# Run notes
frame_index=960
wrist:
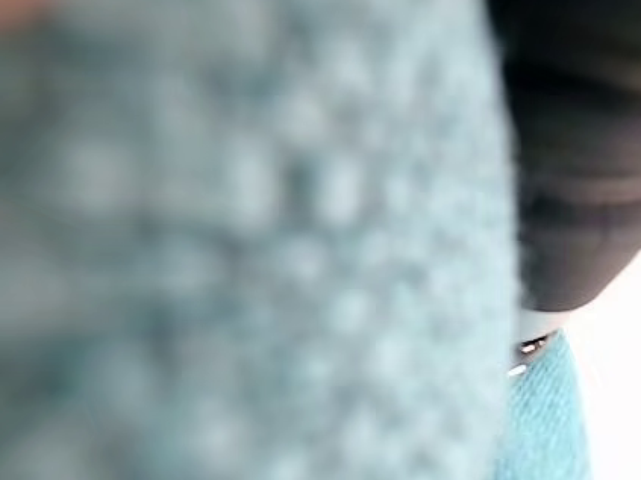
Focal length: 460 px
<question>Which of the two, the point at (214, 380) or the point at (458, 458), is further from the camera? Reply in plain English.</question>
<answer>Measured from the camera, the farther of the point at (214, 380) and the point at (458, 458) is the point at (214, 380).</answer>
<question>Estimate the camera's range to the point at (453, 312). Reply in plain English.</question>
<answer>The camera is separated from the point at (453, 312) by 0.085 metres.</answer>
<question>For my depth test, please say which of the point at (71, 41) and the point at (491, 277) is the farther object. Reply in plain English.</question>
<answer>Out of the point at (71, 41) and the point at (491, 277), the one further from the camera is the point at (491, 277).</answer>
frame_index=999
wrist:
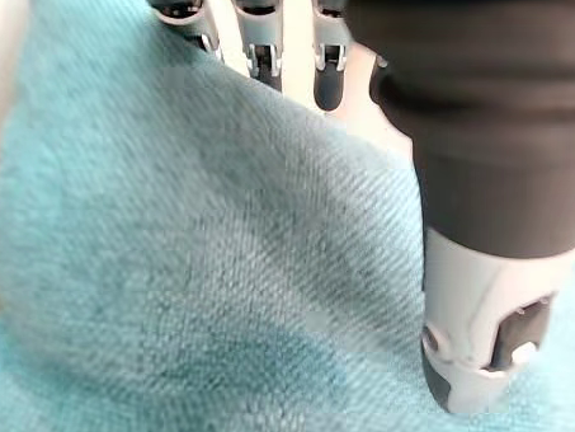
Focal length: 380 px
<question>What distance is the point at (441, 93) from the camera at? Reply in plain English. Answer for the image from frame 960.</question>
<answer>From the look of it, the point at (441, 93) is 0.101 metres from the camera.</answer>
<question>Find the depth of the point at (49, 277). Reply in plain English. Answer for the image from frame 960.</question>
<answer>The point at (49, 277) appears at a camera distance of 0.085 metres.</answer>
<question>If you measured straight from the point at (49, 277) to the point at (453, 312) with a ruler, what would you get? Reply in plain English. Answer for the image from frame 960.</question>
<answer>The segment joining the point at (49, 277) and the point at (453, 312) has a length of 0.071 metres.</answer>
